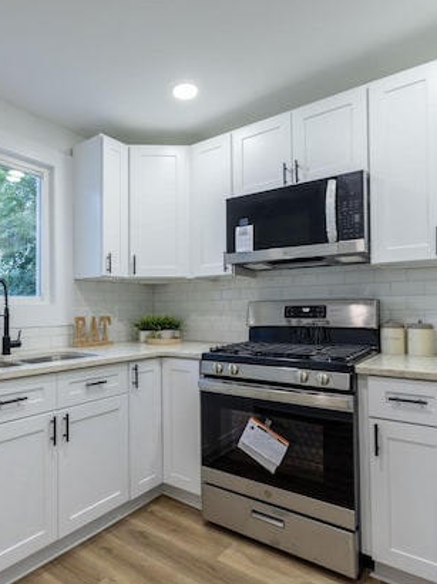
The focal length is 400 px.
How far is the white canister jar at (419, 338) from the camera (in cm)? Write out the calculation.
Opposite edges: (420, 321), (420, 356)
Actual size ≈ 18.3 cm
Size in the image = 356 − 321 = 35 px
Distance from the camera = focal length × actual size ÷ size in the image = 400 × 18.3 ÷ 35 = 209.1 cm
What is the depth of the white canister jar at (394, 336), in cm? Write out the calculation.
Opposite edges: (393, 322), (393, 355)
Actual size ≈ 17.6 cm
Size in the image = 355 − 322 = 33 px
Distance from the camera = focal length × actual size ÷ size in the image = 400 × 17.6 ÷ 33 = 213.3 cm
